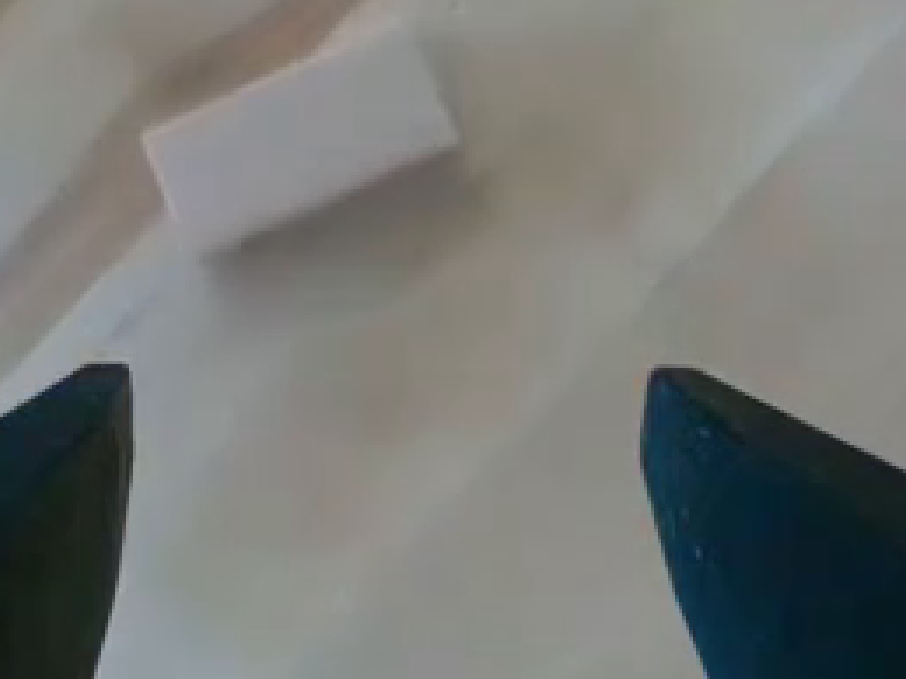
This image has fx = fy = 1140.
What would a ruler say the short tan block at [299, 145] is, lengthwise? Around 6.2 centimetres long.
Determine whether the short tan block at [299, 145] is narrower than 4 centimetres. yep
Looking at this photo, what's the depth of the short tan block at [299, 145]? Maybe 23.6 centimetres.
